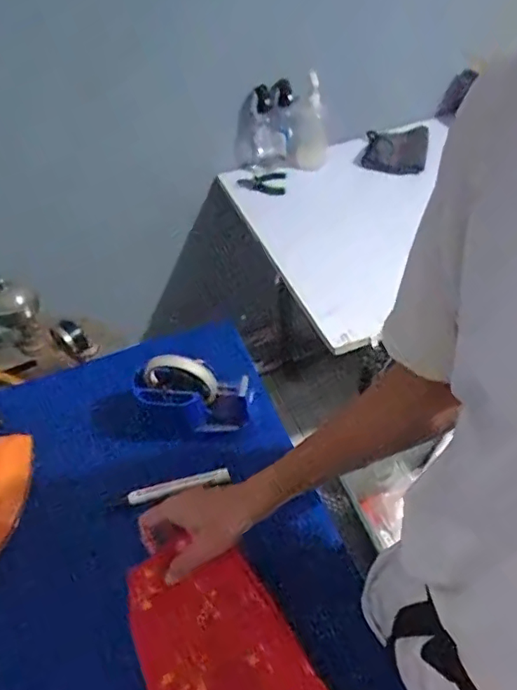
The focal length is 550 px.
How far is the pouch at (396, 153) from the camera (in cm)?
127.0
